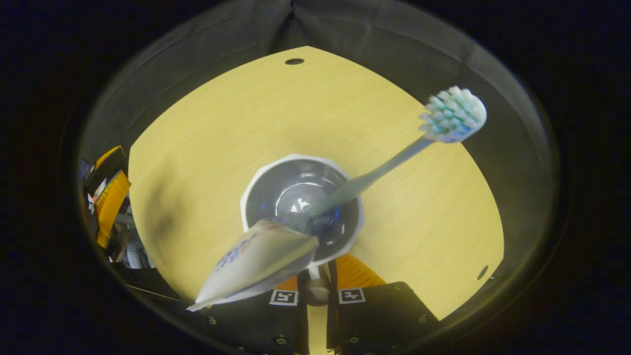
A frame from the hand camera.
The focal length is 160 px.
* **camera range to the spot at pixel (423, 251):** 7.2 in
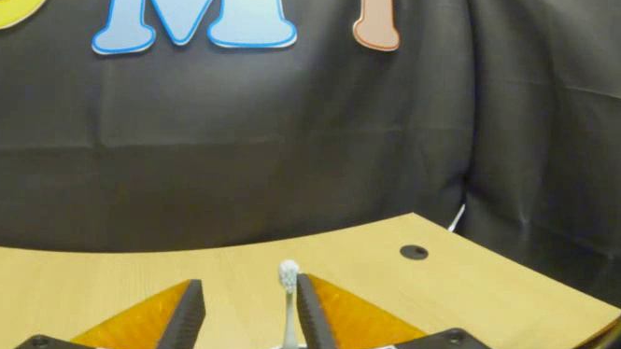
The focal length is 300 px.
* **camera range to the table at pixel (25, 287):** 10.4 in
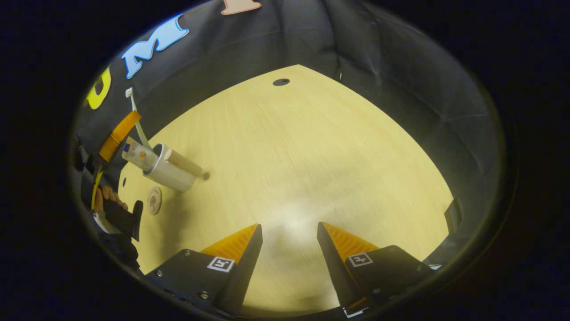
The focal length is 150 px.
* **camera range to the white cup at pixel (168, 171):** 7.9 in
